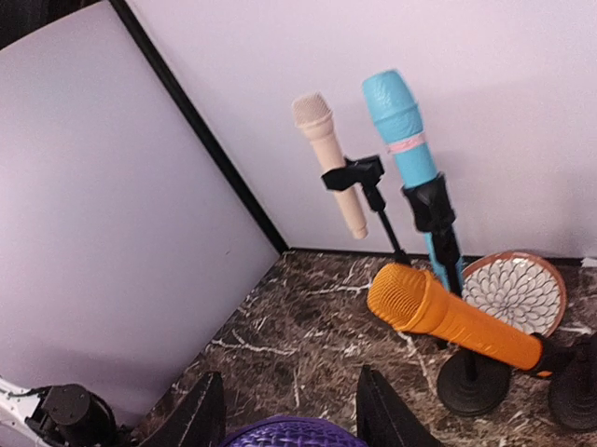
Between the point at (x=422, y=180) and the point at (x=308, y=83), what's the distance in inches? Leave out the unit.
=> 14.7
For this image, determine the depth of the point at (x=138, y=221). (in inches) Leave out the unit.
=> 28.8
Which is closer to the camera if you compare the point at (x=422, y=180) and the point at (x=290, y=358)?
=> point at (x=422, y=180)
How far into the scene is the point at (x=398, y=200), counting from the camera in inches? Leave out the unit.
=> 24.3
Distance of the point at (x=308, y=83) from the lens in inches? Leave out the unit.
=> 21.8
